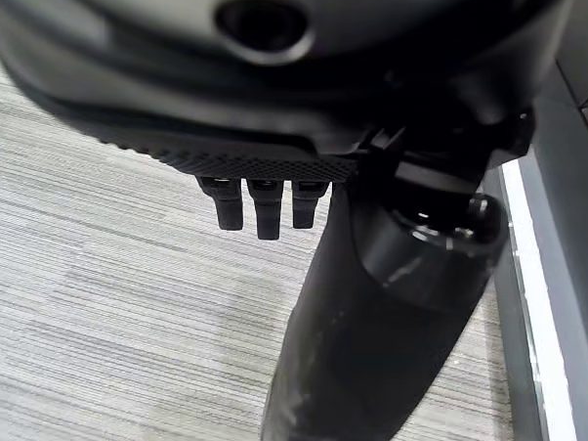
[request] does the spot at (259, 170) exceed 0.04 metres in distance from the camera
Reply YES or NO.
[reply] YES
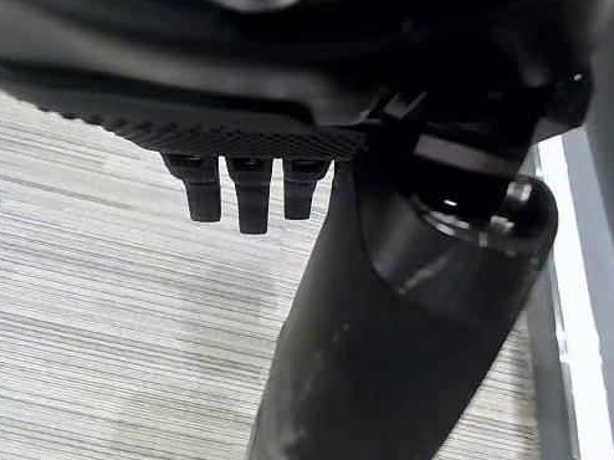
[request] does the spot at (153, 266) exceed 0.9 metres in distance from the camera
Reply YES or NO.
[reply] NO
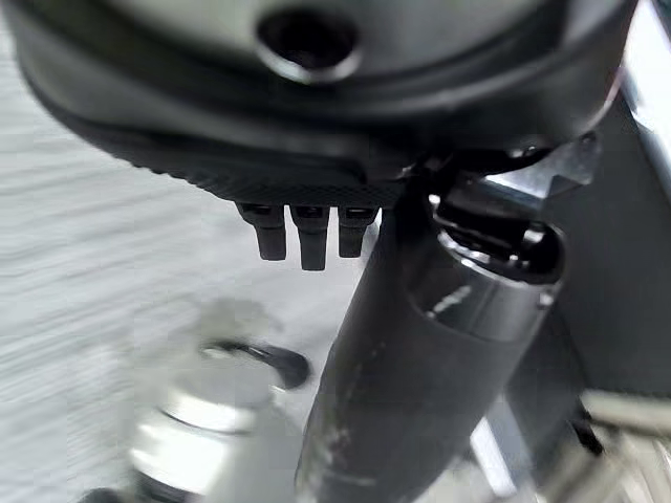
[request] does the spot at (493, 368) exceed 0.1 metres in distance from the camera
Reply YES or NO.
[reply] NO
